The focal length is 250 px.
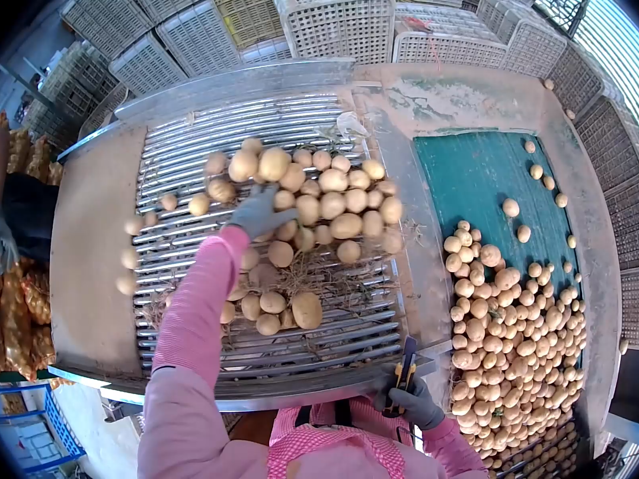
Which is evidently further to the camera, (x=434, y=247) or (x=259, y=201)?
(x=434, y=247)

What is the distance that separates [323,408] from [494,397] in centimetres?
56.7

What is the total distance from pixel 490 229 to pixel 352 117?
0.56 m

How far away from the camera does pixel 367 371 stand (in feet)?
1.54

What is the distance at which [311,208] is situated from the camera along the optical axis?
514 mm

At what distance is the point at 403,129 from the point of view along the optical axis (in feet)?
2.44

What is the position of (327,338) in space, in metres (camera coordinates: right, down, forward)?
(0.017, 0.212, 0.499)

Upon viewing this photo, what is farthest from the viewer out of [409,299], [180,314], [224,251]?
[409,299]

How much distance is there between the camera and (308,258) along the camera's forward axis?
0.53m

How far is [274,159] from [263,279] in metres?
0.24

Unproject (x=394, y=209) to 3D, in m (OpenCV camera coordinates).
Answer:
(0.162, -0.067, 0.520)

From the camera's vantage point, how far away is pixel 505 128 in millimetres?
701

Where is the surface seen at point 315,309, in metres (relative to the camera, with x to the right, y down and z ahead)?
(-0.008, 0.133, 0.459)

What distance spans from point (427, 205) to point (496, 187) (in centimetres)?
31.3

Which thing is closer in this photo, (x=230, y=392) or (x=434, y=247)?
(x=230, y=392)

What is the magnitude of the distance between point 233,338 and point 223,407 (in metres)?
0.16

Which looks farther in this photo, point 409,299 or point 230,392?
point 409,299

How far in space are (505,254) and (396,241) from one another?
47.4 centimetres

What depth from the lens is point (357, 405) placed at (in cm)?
45.6

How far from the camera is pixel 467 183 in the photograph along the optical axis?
2.362ft

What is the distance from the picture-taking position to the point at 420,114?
0.72 meters

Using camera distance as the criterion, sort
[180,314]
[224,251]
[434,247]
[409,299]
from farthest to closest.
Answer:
[434,247] > [409,299] > [224,251] > [180,314]

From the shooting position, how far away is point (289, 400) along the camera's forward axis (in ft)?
1.27
